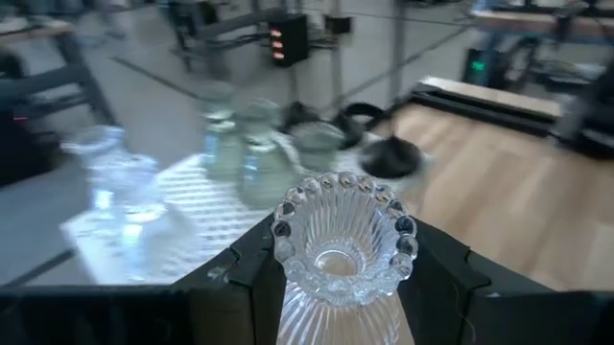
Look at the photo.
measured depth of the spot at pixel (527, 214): 18.9 in
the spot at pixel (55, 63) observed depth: 108.9 in
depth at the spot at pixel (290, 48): 141.1 in
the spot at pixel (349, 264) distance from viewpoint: 4.0 in
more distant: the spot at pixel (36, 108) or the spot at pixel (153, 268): The spot at pixel (36, 108)
